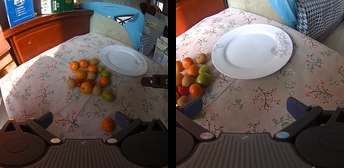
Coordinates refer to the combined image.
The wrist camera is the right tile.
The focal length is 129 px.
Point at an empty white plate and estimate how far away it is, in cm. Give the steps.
Pixel: (251, 51)
Endpoints: (211, 54), (293, 48)
Apparent span = √((293 − 211)² + (54 − 48)²) = 82 px
Physical span ≈ 20.4 cm
Depth = focal length × physical span / apparent span = 129 × 20.4 / 82 = 32.1 cm
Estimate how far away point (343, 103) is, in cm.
18.9
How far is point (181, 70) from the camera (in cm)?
31.7
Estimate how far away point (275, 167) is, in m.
0.04
